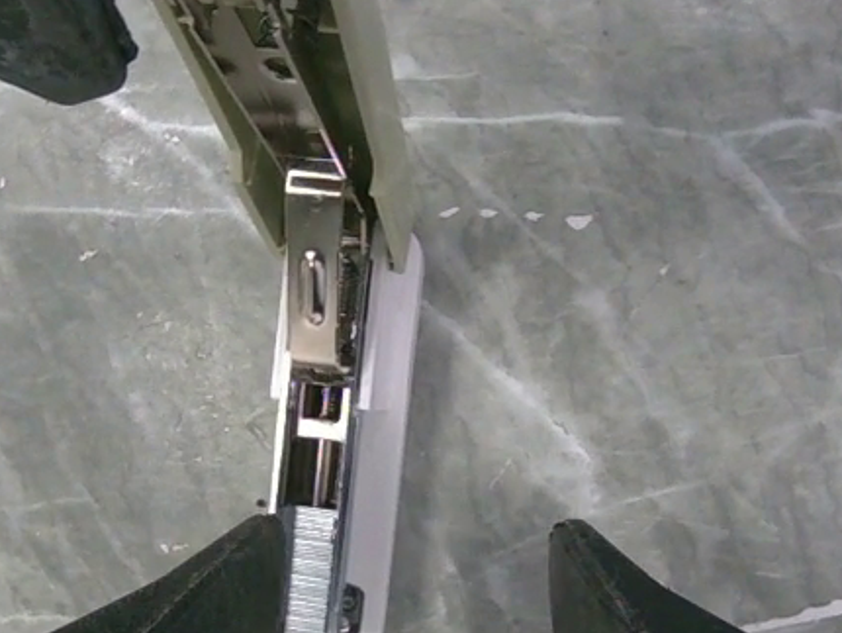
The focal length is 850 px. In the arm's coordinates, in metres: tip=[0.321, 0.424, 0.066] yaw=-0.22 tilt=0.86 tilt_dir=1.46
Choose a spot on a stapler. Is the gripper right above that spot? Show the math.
Stapler: pixel (275, 22)
Going straight down, the gripper lands at: (455, 504)
Gap right in the image ≈ -0.013 m
Gap up in the image ≈ 0.075 m
Image right, in the arm's axes = (cos(yaw), sin(yaw)) = (cos(-0.22), sin(-0.22)) = (0.976, -0.218)
Image up, in the arm's axes = (-sin(yaw), cos(yaw)) = (0.218, 0.976)
Move = gap right · image right + gap up · image up = -0.013 · (0.976, -0.218) + 0.075 · (0.218, 0.976) = (0.004, 0.076) m
Target = tip + move = (0.321, 0.424) + (0.004, 0.076) = (0.325, 0.500) m
Length of the move = √(0.004² + 0.076²) = 0.076 m
Lined up (within 0.02 m)? 0.076 ≥ 0.02, so no
